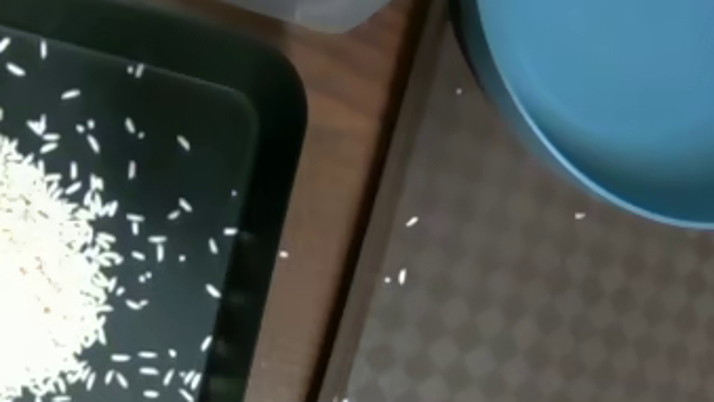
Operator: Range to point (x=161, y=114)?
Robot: roughly 0.264 m
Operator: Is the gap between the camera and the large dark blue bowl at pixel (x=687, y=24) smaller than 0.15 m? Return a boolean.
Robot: false
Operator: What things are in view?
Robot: Black tray, white rice-like grains, blue bowl, brown checkered surface, wooden surface, pale object at the top edge
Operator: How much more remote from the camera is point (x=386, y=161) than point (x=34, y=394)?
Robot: roughly 0.051 m
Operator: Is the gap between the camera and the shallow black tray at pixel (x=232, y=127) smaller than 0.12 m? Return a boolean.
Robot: false
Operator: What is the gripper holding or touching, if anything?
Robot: No gripper fingers can be clearly seen, so nothing is seen being held.
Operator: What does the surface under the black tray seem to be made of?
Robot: It seems to be made of wood, with a brown grain.
